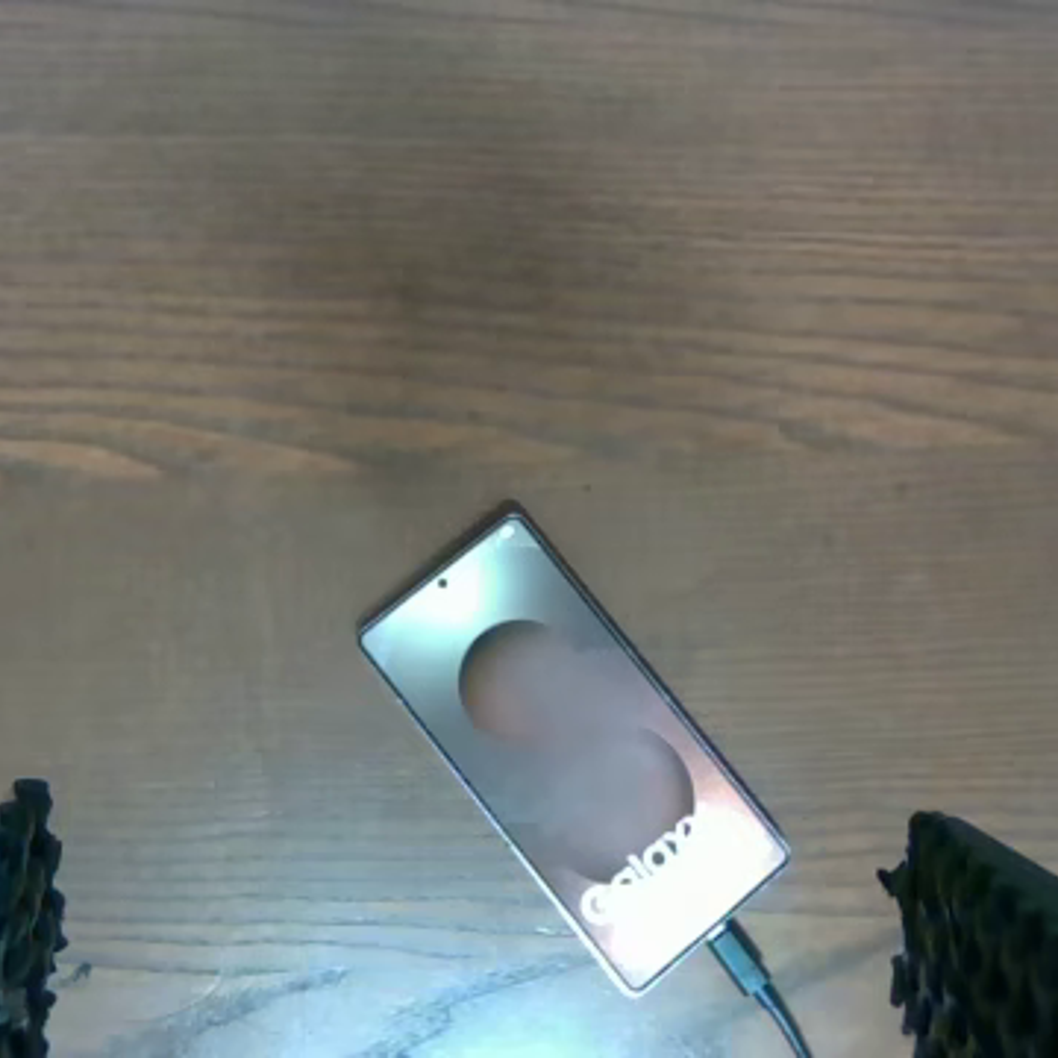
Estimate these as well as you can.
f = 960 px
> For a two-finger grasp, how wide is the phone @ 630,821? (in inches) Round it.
3 in.
